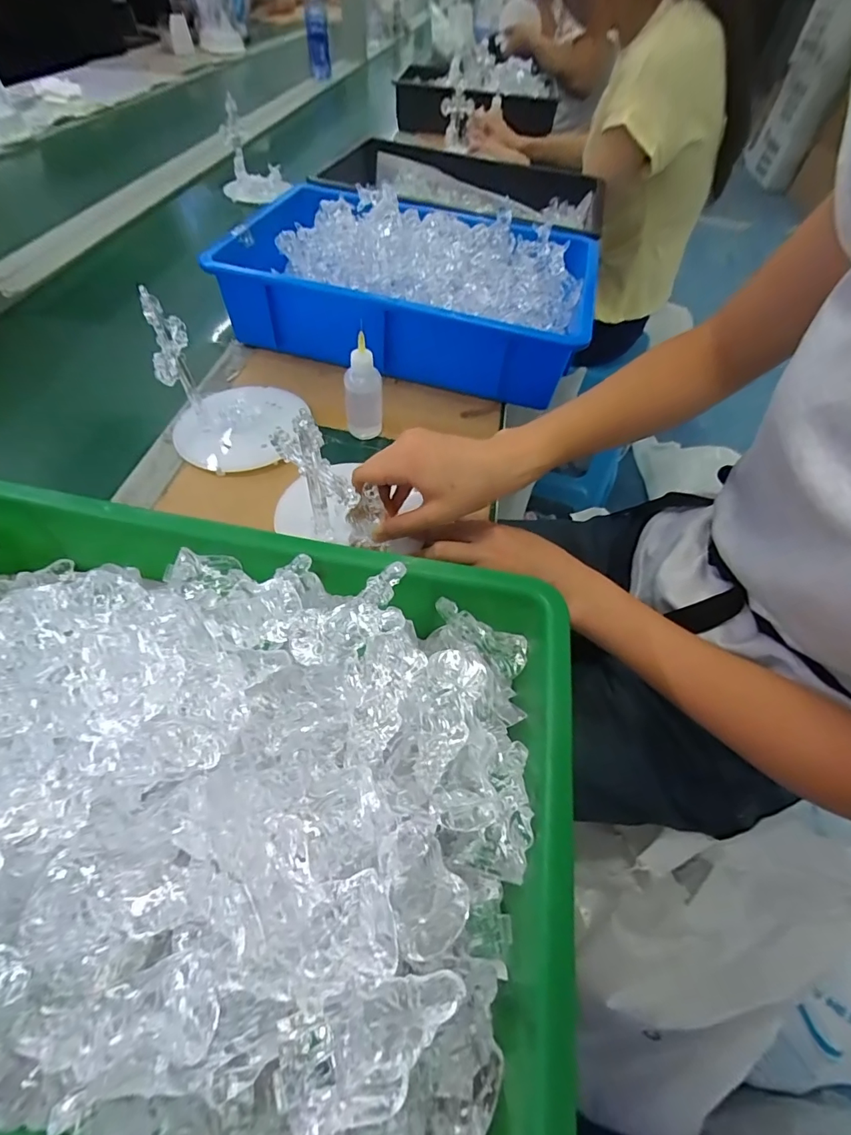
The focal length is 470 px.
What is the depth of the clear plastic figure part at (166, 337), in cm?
40.0
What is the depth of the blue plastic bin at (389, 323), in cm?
56.2
